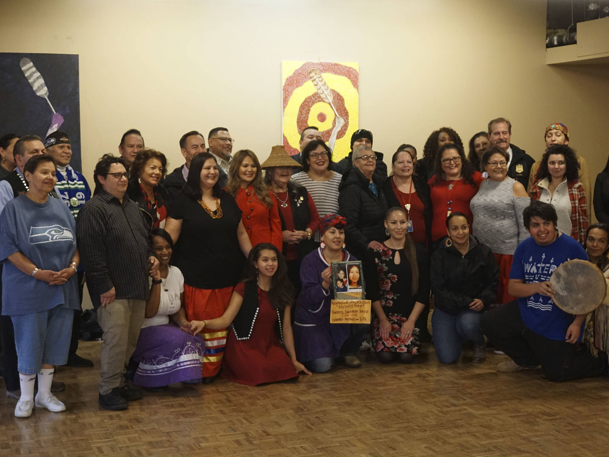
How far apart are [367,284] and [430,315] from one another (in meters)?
2.32

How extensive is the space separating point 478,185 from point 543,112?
2.71 metres

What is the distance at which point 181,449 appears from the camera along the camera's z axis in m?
3.34

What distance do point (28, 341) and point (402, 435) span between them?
2078mm

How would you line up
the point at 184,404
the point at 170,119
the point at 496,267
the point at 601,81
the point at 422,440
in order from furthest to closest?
1. the point at 601,81
2. the point at 170,119
3. the point at 496,267
4. the point at 184,404
5. the point at 422,440

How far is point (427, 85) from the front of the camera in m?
7.10

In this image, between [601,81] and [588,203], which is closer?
[588,203]

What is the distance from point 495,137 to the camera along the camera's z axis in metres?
5.80

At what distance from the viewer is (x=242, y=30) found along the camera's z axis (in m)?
6.53

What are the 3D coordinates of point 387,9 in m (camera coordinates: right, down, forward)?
(0.84, -2.21, 6.91)

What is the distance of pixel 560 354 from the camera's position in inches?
174

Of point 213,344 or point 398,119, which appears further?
point 398,119

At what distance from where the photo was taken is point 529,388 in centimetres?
432

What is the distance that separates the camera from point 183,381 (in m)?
4.48

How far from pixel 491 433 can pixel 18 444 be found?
94.7 inches

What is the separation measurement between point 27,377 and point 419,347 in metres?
2.69

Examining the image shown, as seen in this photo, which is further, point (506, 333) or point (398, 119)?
point (398, 119)

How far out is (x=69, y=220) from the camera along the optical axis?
3960 mm

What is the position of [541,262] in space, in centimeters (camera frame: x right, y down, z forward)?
(154, 22, 445)

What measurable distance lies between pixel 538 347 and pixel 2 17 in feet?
16.7

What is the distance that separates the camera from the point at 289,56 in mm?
6661

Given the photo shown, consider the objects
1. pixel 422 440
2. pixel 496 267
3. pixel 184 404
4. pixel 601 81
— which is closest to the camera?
pixel 422 440

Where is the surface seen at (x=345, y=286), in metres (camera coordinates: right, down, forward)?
(0.28, 0.39, 4.64)
